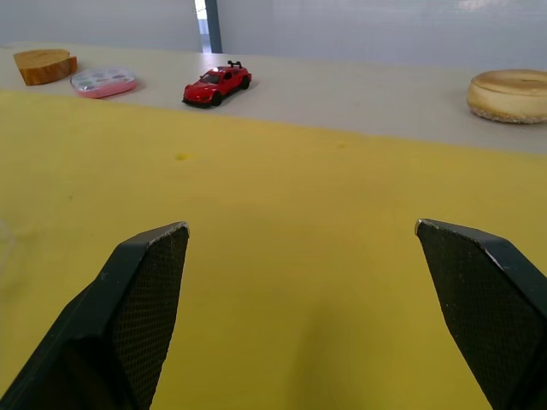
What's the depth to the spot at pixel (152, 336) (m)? About 0.070 metres.
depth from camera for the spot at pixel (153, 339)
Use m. Close to 0.071 metres.
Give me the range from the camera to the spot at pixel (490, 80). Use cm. The camera is 33.5 centimetres from the spot at pixel (490, 80).
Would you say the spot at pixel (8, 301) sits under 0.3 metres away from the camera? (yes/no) Yes.
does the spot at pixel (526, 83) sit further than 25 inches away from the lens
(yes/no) No.
